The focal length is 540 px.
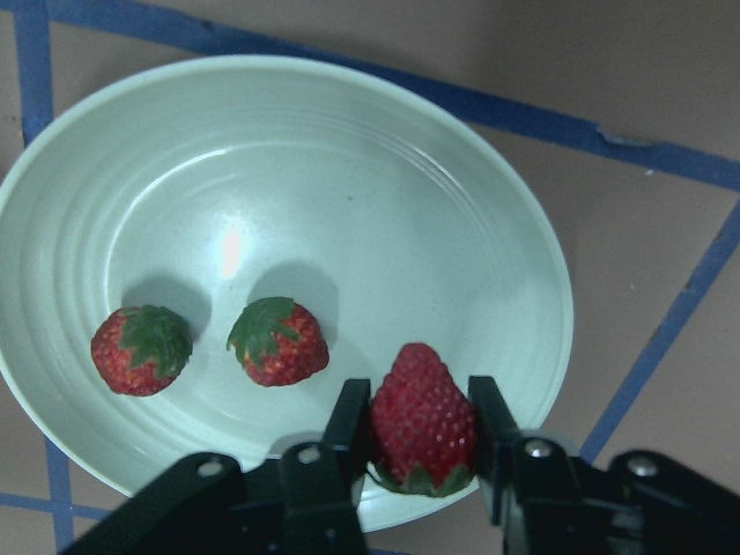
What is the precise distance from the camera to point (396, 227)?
0.18 m

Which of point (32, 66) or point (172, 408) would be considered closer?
point (32, 66)

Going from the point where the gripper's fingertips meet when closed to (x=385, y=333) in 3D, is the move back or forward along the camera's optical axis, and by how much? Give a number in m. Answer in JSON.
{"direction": "forward", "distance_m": 0.048}

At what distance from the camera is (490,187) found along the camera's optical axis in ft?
0.53

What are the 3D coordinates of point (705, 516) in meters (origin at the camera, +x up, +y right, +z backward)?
(-0.040, 0.055, -0.090)

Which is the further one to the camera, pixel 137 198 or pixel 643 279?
pixel 643 279

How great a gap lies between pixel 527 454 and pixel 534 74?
115mm

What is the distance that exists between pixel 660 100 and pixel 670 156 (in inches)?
0.78

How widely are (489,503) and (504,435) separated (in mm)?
30

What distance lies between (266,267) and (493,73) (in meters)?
0.10

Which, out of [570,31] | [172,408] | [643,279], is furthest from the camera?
[172,408]

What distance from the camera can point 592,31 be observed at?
0.521 feet

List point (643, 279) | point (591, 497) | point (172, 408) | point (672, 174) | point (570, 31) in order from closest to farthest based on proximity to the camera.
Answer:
point (591, 497), point (570, 31), point (672, 174), point (643, 279), point (172, 408)

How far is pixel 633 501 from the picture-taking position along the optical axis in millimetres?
95

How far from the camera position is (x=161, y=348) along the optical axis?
0.18 m

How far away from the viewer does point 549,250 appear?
6.52 inches

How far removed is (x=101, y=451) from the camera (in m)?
0.21

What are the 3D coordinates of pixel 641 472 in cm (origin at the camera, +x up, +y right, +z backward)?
(-3.7, 4.9, -10.0)

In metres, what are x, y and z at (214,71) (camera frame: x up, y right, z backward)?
(0.053, -0.043, -0.139)

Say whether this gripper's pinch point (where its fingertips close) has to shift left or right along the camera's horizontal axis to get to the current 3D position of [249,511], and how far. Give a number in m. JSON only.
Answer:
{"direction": "left", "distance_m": 0.034}

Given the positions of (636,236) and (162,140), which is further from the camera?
(636,236)

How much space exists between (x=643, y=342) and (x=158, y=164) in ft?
0.63

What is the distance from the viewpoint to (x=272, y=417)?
0.748 feet

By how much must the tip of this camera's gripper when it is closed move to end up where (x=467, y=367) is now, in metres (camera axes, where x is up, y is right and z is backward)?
(0.003, 0.023, -0.052)

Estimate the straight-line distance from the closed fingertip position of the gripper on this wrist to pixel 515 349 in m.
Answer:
0.06

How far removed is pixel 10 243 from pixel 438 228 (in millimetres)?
136

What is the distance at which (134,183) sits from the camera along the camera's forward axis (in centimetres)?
17.1
